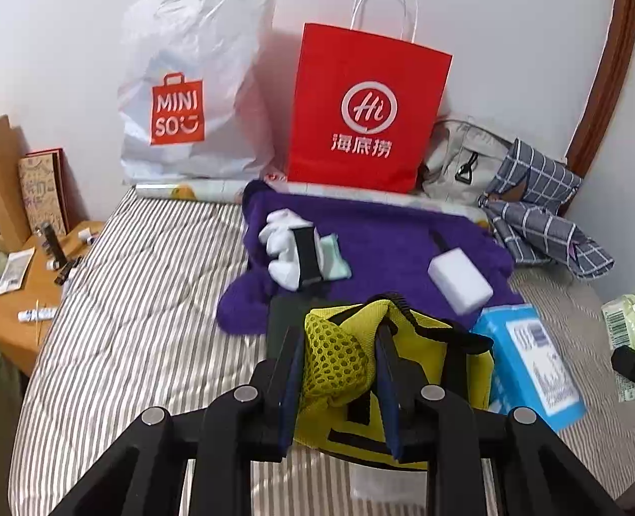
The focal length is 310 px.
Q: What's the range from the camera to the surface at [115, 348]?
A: 26.4 centimetres
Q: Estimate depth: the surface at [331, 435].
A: 10.0 centimetres
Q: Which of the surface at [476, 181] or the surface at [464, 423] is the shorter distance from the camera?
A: the surface at [464, 423]
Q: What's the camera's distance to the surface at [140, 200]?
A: 44.0 centimetres
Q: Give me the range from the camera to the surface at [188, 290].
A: 33.6 centimetres
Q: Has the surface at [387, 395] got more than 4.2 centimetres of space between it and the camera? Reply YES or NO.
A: YES
